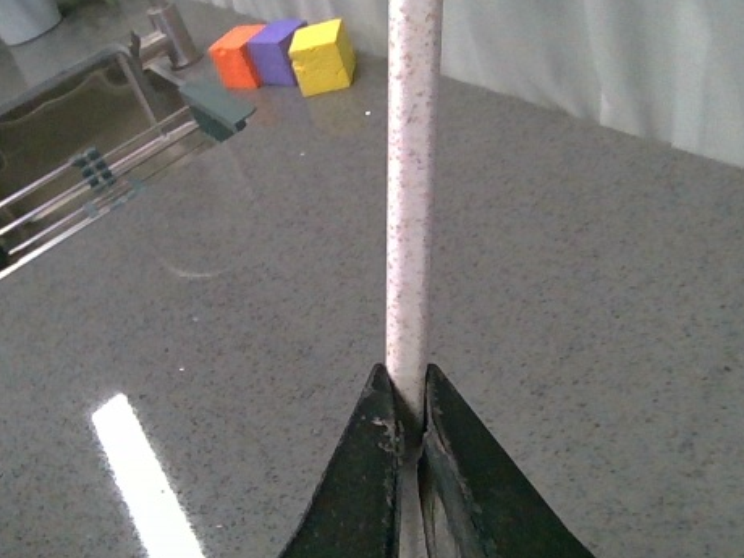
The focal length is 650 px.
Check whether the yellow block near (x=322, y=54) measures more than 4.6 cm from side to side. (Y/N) Y
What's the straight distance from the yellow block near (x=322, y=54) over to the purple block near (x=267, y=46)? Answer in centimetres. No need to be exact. 8
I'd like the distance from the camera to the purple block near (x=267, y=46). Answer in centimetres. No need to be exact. 78
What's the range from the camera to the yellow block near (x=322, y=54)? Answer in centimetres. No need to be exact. 74
